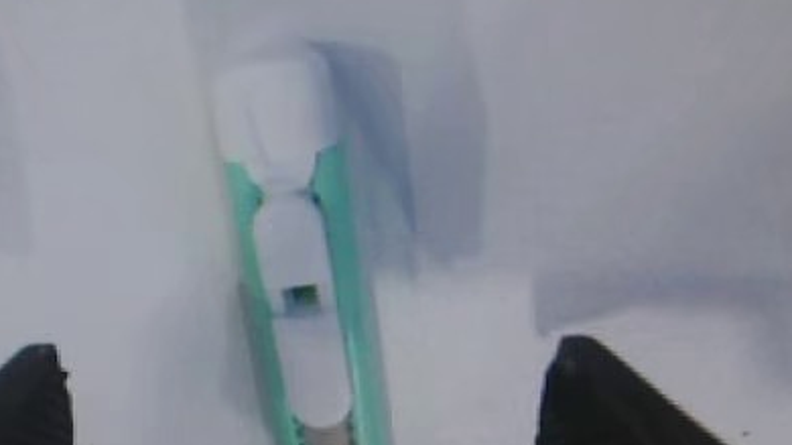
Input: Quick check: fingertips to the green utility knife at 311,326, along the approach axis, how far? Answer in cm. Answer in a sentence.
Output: In the pointing direction, the distance still to close between the jaws and the green utility knife at 311,326 is 0.9 cm.
